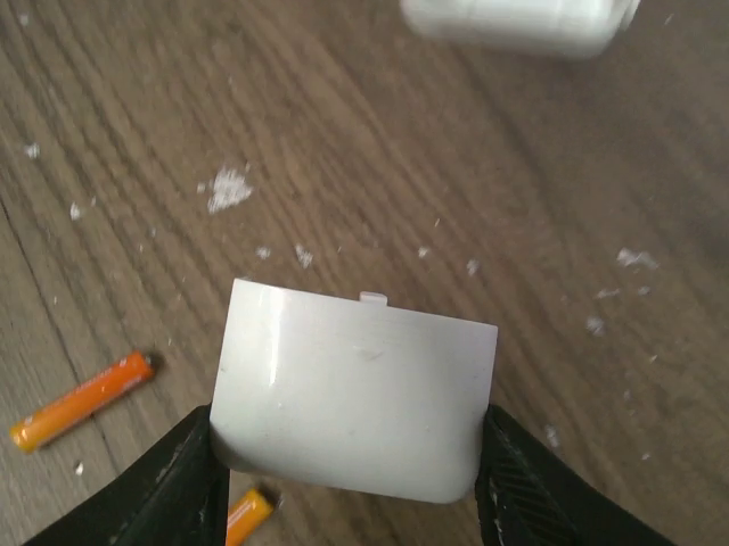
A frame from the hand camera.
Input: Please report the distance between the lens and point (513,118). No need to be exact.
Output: That's 24 cm.
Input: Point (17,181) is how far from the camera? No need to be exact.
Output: It's 17 cm away.
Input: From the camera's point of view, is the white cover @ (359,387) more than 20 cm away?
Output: no
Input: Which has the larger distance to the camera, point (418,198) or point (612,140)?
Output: The farther one is point (612,140).
